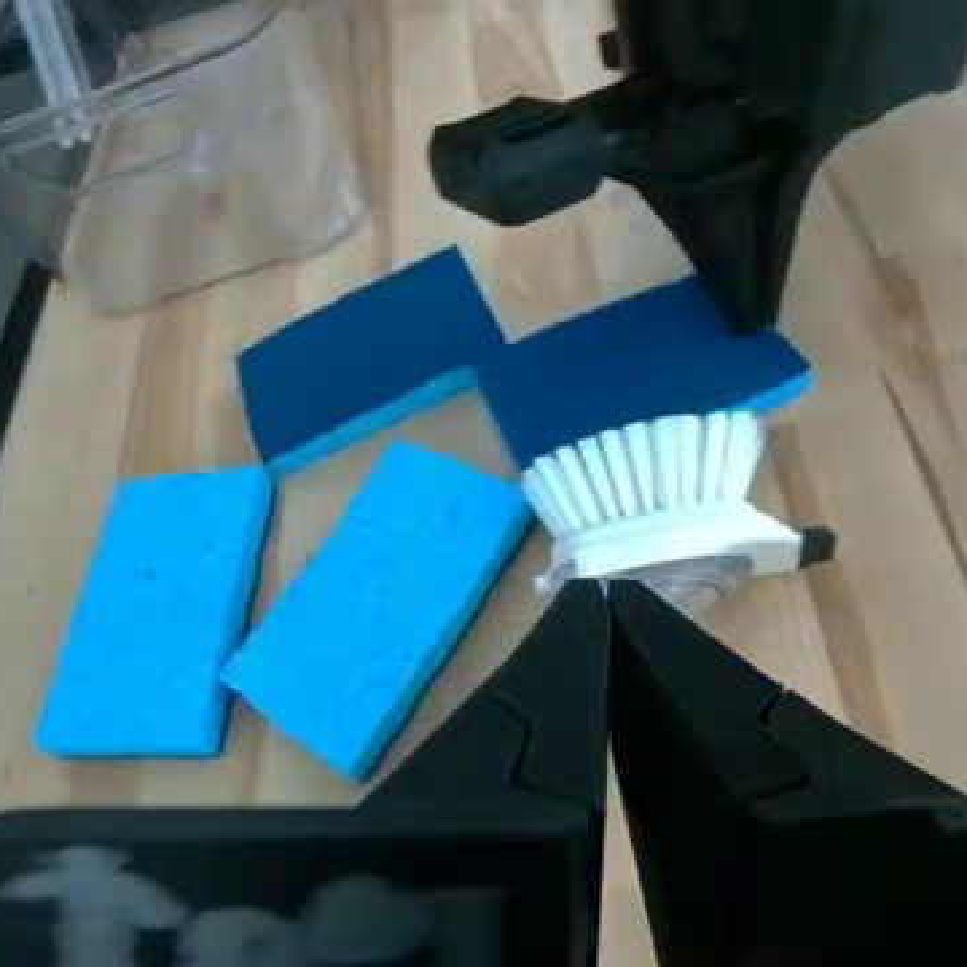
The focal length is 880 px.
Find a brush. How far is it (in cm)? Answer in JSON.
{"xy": [635, 495], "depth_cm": 25.6}
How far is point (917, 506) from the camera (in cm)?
27.2
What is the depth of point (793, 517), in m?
0.28
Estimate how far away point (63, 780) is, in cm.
29.3
